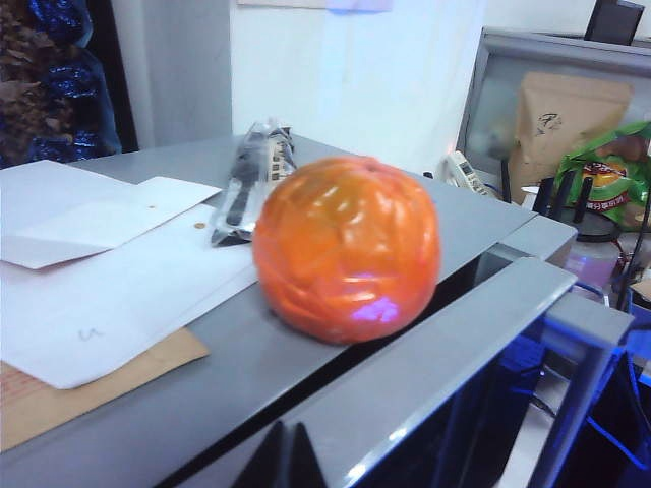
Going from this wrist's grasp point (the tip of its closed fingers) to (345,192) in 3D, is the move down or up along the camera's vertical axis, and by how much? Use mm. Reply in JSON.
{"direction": "up", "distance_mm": 57}

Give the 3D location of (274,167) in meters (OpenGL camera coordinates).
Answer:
(-0.046, 0.059, -0.352)

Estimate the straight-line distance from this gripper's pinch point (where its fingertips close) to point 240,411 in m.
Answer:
0.076

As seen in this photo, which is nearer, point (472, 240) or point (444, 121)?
point (472, 240)

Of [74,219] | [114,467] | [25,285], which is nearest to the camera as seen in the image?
[114,467]

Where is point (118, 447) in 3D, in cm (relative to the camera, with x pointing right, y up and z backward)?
(-6.8, -6.4, -14.5)

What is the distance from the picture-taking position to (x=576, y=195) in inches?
33.11

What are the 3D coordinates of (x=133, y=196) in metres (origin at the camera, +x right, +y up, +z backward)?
(-0.133, 0.032, -0.307)

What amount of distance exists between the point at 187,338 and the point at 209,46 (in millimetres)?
463

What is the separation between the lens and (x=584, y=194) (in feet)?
2.622

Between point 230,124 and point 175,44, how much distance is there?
0.452 ft

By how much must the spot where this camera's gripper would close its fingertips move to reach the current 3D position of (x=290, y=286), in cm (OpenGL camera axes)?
(-0.7, 2.3, -7.5)

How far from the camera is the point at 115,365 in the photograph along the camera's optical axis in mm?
172

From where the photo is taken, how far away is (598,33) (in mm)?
1212

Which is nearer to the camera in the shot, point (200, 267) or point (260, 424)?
point (260, 424)

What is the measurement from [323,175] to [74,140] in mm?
415

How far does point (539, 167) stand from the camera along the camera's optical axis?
0.938m

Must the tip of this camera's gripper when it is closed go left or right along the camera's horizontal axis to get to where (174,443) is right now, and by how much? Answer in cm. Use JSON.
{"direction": "left", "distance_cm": 4.2}

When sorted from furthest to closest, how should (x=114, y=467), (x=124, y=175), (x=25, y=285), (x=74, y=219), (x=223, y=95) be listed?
(x=223, y=95)
(x=124, y=175)
(x=74, y=219)
(x=25, y=285)
(x=114, y=467)

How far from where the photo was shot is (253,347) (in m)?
0.193

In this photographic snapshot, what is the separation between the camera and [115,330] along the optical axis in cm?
18.8

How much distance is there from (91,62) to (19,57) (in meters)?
0.064

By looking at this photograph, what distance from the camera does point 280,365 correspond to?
0.608 ft

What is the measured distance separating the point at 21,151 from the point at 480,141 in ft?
3.252

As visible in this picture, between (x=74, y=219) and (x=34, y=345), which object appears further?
(x=74, y=219)

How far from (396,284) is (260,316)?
0.073 metres

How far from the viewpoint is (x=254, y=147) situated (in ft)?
1.258
